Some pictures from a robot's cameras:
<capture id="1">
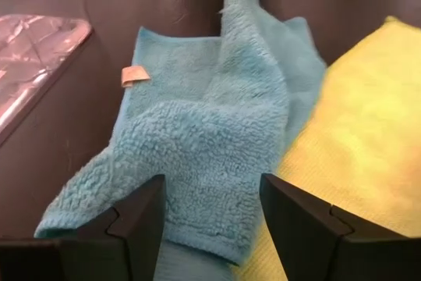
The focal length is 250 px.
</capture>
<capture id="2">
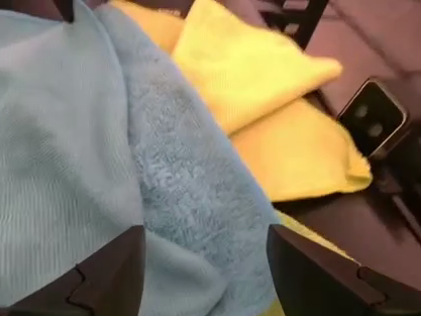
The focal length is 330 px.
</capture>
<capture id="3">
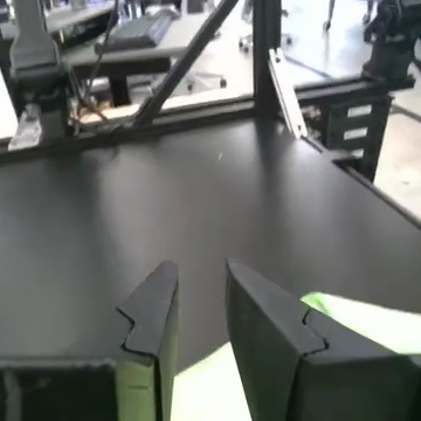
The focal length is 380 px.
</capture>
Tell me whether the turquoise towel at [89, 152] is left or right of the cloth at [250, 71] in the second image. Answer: left
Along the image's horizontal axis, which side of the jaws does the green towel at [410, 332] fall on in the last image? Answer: right
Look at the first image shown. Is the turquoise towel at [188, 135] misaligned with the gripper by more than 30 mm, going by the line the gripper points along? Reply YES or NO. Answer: NO
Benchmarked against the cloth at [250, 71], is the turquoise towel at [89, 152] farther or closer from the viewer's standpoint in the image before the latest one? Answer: closer
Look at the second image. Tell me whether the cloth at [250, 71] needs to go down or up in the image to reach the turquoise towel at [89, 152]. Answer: down
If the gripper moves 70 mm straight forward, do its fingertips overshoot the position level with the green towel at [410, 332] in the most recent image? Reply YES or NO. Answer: NO
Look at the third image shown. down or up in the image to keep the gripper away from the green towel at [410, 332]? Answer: up
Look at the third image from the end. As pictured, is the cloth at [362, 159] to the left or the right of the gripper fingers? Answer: right
